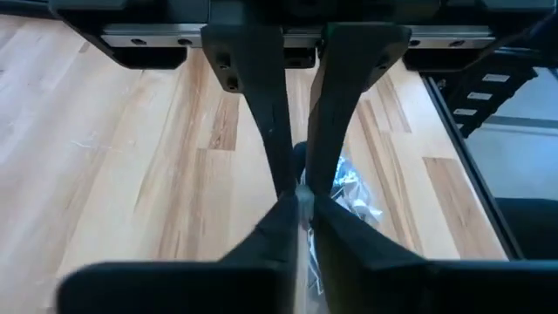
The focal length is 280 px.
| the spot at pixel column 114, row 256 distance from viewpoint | 23.4 centimeters. |
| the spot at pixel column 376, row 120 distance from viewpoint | 36.9 centimeters. |
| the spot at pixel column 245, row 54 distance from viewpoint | 9.9 centimeters. |
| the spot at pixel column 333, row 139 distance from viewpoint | 10.7 centimeters. |
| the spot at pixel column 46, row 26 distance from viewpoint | 40.1 centimeters. |
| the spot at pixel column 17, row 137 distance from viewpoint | 28.9 centimeters. |
